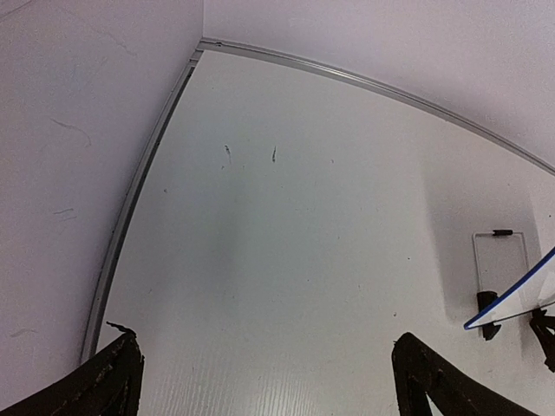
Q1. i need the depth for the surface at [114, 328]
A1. Maybe 0.275 metres.

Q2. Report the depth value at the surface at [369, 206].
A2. It's roughly 0.387 metres from the lens.

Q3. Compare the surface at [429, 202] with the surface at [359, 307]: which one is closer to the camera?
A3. The surface at [359, 307] is the nearer one.

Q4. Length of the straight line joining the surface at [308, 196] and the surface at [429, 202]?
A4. roughly 0.199 metres

